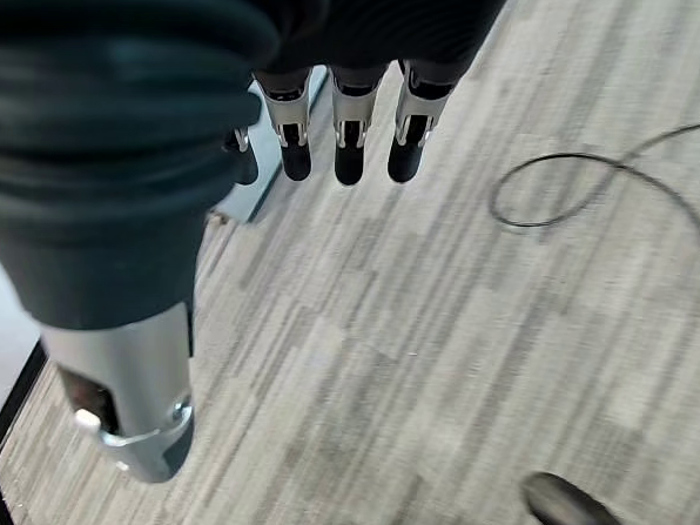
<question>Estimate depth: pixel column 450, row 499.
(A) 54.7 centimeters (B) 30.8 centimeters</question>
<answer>(A)</answer>
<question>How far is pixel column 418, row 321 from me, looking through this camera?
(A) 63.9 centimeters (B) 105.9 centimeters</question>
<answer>(A)</answer>
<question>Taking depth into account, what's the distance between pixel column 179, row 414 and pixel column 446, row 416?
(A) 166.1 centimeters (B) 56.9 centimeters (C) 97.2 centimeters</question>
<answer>(B)</answer>
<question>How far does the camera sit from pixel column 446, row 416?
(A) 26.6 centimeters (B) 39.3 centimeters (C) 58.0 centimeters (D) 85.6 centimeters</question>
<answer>(C)</answer>
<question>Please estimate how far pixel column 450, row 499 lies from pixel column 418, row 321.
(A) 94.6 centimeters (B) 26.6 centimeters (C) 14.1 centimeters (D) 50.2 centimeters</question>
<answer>(B)</answer>
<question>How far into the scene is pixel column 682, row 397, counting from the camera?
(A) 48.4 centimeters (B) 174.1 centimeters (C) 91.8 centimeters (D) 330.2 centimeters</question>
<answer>(A)</answer>
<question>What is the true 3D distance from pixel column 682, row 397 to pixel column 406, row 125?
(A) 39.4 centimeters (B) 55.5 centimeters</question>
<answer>(B)</answer>
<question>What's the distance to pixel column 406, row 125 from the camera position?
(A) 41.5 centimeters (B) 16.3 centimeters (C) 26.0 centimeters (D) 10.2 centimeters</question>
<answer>(B)</answer>
